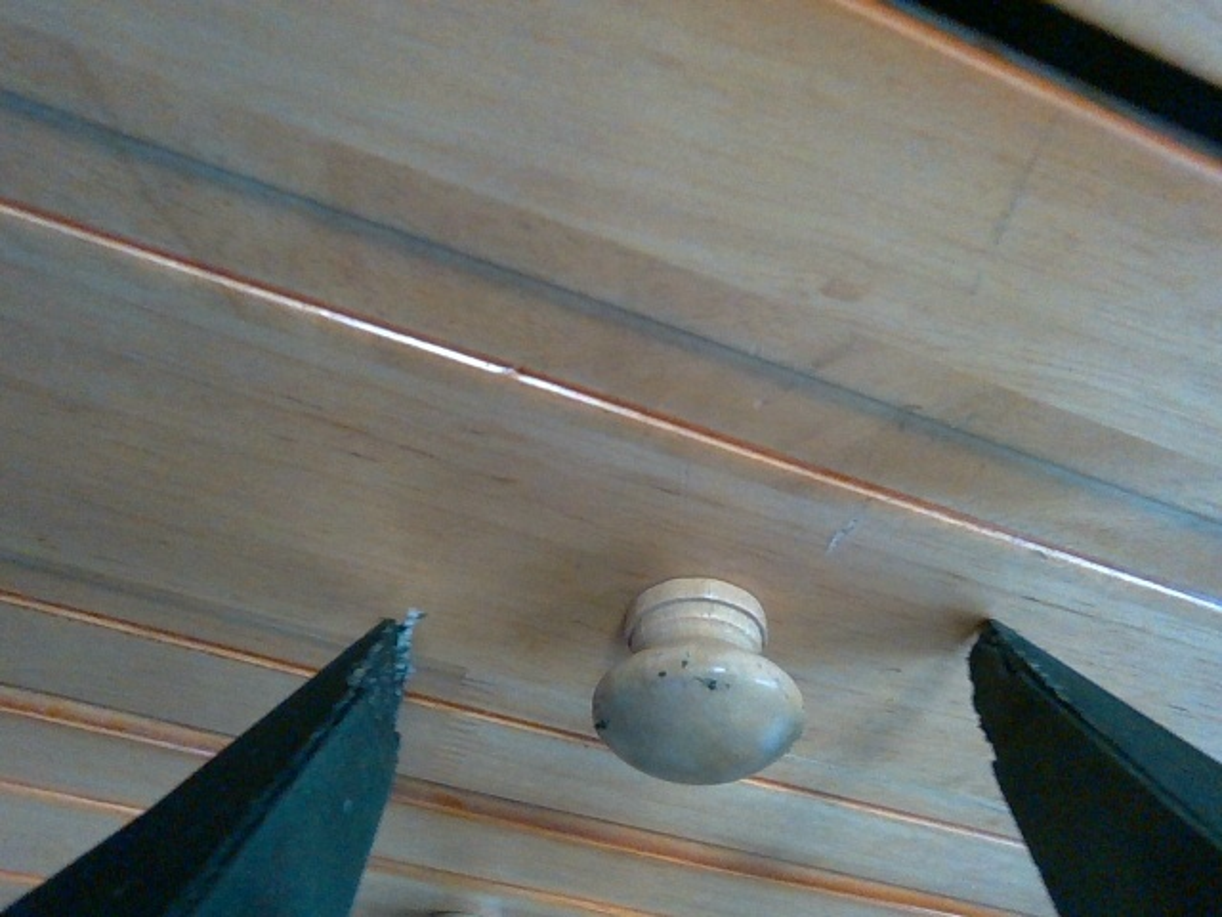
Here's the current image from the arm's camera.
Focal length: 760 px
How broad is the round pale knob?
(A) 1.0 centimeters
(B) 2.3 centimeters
B
